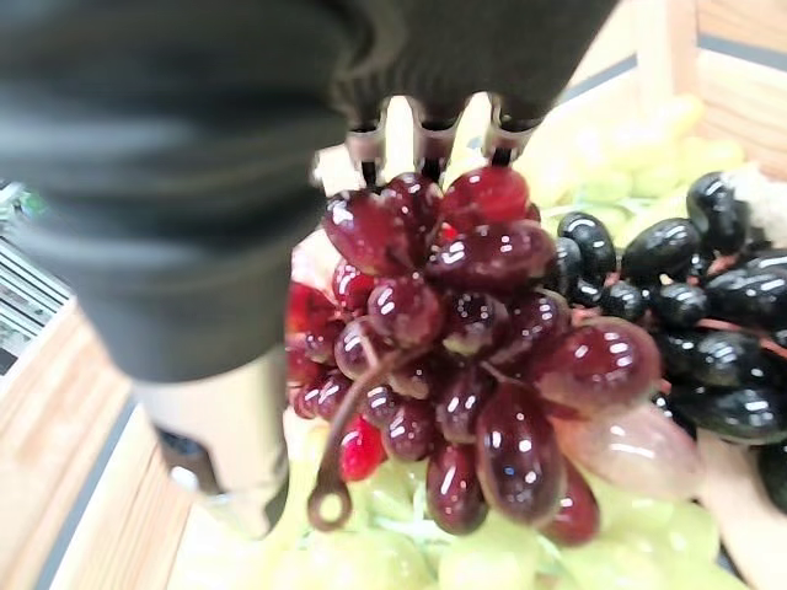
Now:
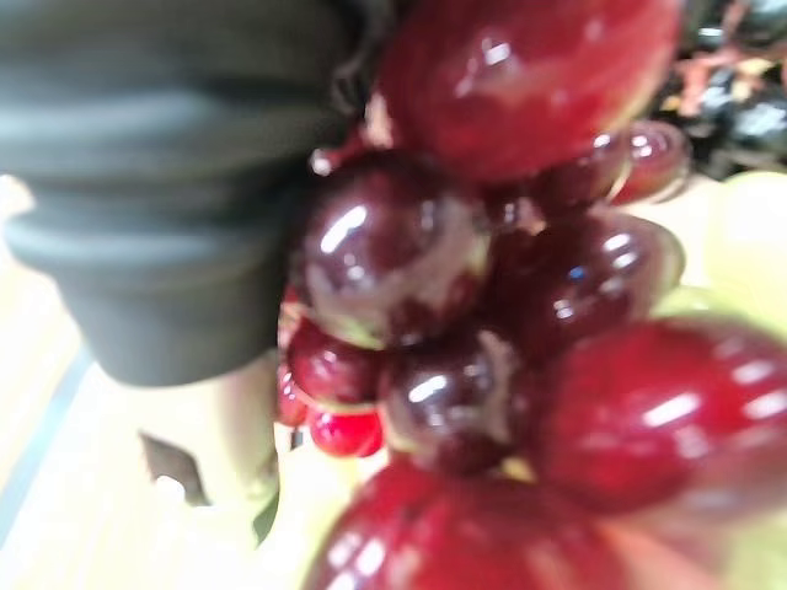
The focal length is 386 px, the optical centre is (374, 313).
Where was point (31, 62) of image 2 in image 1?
on the gripper
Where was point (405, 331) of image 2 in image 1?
on the gripper
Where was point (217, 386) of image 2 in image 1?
on the gripper
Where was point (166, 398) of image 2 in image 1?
on the gripper
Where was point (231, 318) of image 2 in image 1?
on the gripper
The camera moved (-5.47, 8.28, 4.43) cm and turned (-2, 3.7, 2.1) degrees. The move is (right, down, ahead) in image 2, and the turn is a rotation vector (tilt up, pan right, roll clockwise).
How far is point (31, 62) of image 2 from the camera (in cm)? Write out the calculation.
Match in image 1: it moves with the camera, so can't triangulate
Depth ≈ 3.8 cm
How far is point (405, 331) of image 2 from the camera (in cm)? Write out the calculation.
Match in image 1: it moves with the camera, so can't triangulate
Depth ≈ 6.5 cm
